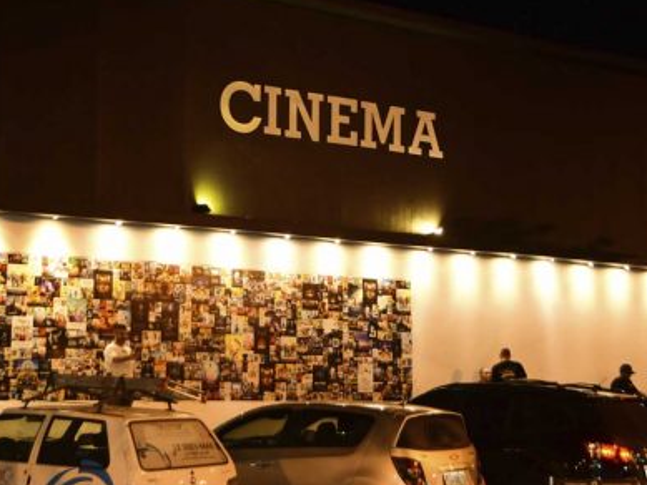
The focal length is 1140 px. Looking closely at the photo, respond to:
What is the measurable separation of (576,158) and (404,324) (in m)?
5.91

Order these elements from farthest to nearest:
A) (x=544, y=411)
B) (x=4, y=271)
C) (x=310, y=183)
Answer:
(x=310, y=183), (x=4, y=271), (x=544, y=411)

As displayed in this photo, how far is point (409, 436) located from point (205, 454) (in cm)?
210

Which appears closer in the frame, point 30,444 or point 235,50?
point 30,444

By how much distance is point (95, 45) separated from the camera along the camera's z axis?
17.1 m

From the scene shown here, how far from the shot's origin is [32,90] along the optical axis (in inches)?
646

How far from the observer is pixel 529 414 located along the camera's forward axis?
12.6 meters

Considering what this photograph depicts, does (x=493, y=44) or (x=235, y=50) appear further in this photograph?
(x=493, y=44)

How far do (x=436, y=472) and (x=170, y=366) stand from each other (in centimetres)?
697

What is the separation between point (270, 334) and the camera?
18325 millimetres

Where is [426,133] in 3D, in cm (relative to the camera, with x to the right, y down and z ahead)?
(189, -200, 2093)

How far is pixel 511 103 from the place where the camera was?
877 inches

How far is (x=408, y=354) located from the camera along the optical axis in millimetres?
19801

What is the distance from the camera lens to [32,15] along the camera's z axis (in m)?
16.6

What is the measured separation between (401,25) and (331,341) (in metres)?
6.05

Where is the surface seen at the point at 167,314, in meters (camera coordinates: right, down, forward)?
(-2.37, 1.10, 17.26)

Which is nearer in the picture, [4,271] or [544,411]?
[544,411]

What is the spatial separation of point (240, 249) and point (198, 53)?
10.6 ft

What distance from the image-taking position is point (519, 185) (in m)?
22.1

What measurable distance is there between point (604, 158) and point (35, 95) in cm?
1226

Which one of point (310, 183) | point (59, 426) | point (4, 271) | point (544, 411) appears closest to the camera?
point (59, 426)

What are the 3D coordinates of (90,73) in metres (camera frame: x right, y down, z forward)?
(-3.49, -2.53, 16.97)

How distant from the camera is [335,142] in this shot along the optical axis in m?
19.7
